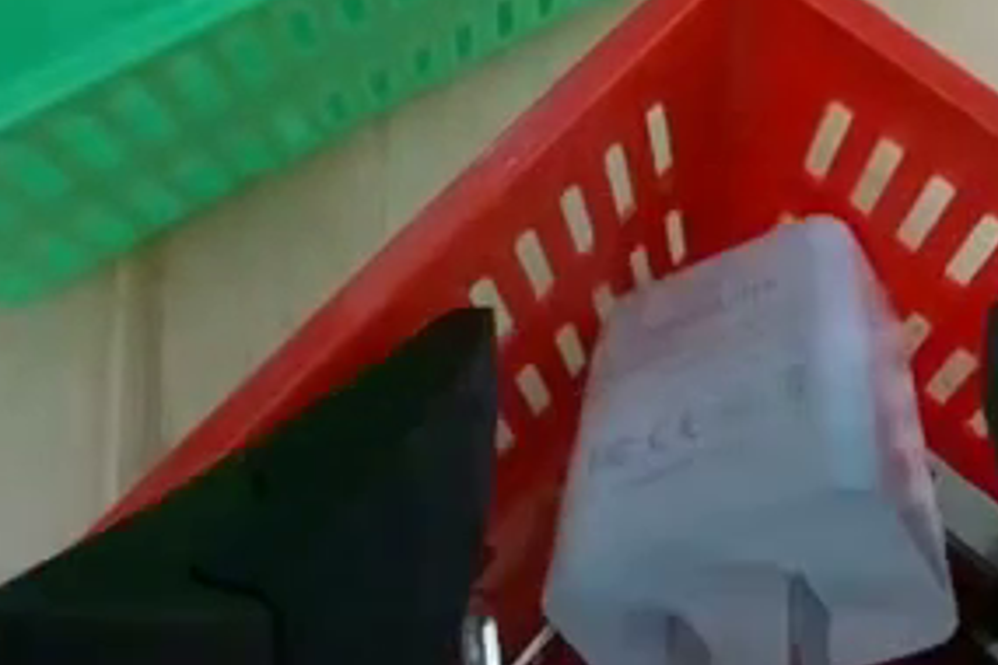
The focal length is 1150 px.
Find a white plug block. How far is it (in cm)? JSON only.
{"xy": [751, 442], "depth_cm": 11.8}
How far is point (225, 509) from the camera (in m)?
0.07
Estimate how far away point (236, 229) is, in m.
0.17
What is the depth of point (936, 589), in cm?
11.3
